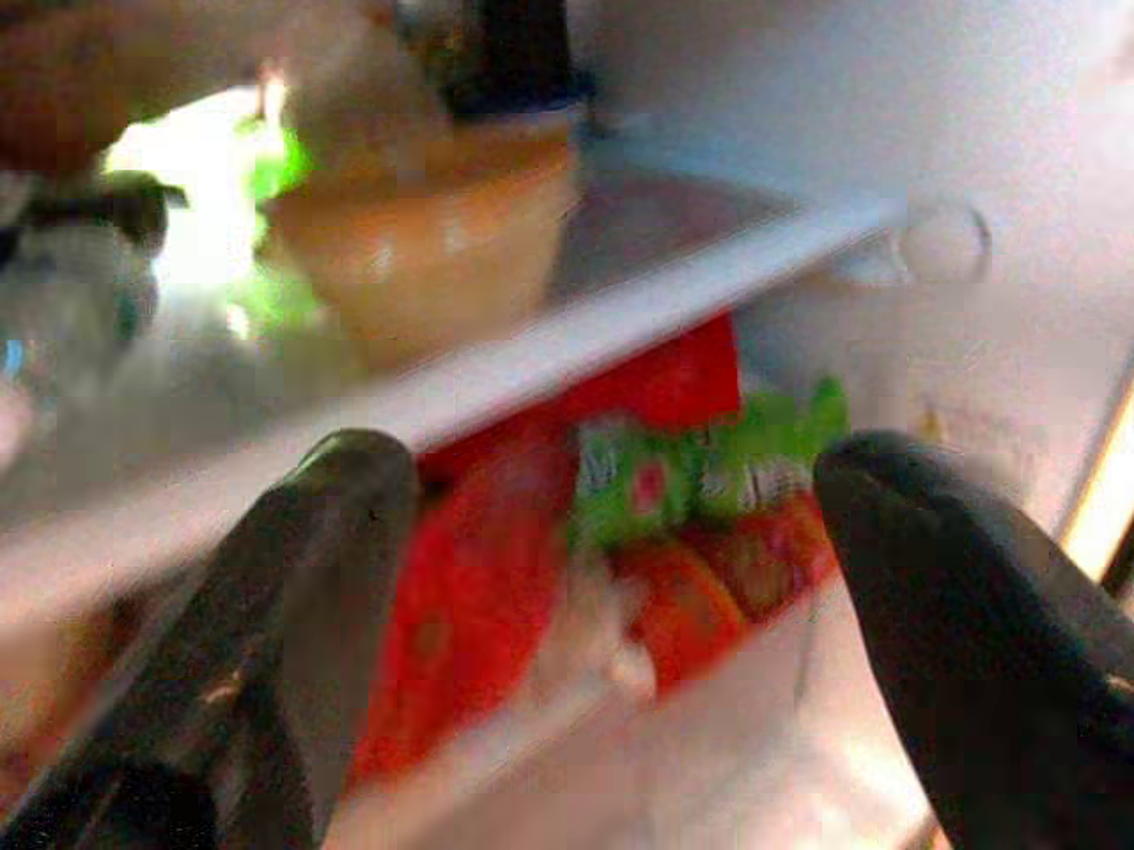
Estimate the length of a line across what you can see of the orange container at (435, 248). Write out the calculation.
Actual size ≈ 10.0 cm
Edges: (309, 278), (568, 217)
Apparent size = √((568 - 309)² + (278 - 217)²) = 266 px
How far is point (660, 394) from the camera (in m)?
0.342
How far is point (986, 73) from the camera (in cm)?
30.9
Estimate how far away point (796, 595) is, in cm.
40.5
